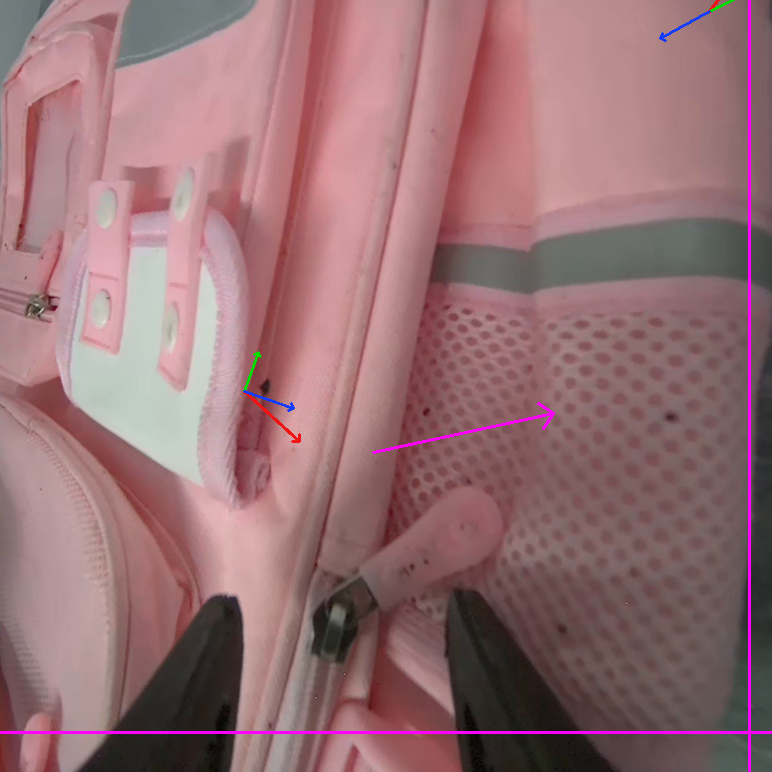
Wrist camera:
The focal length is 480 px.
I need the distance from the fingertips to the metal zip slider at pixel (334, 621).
0.2 in
